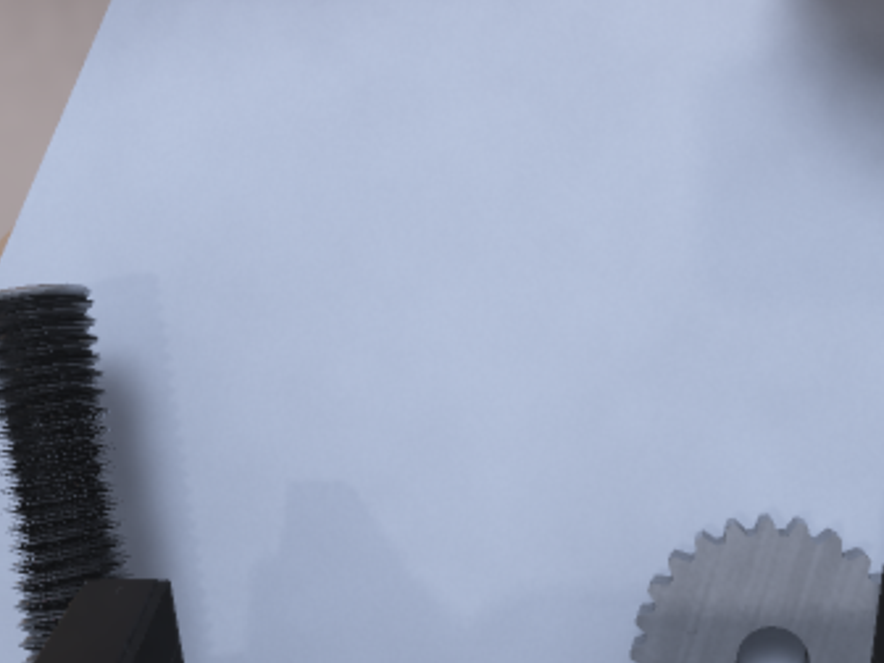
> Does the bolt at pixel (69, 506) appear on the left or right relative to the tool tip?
Left, that's it.
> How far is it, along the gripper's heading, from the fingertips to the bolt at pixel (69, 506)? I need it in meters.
0.028 meters along the approach axis.
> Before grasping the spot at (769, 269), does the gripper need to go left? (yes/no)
no
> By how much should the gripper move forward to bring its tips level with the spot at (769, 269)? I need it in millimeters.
49 millimeters along the approach axis.
